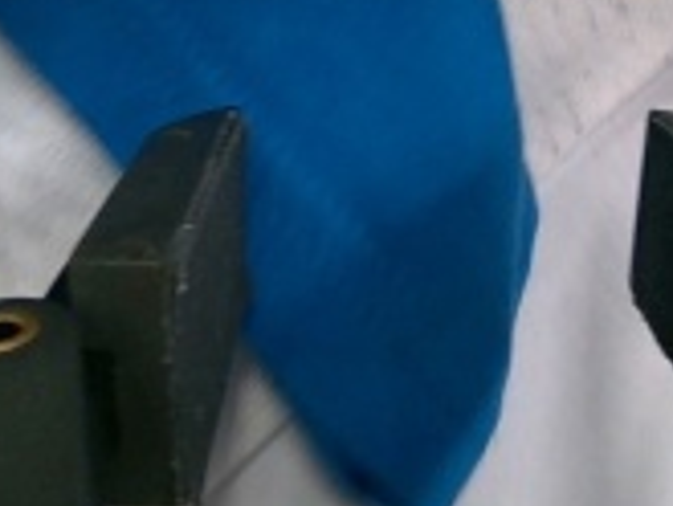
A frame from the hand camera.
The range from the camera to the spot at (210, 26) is 123 mm.
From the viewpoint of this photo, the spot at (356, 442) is 119 mm away.
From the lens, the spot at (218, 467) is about 115 mm away.
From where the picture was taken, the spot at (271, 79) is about 122 mm away.
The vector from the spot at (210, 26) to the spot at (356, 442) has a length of 60 mm.
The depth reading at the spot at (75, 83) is 127 mm.
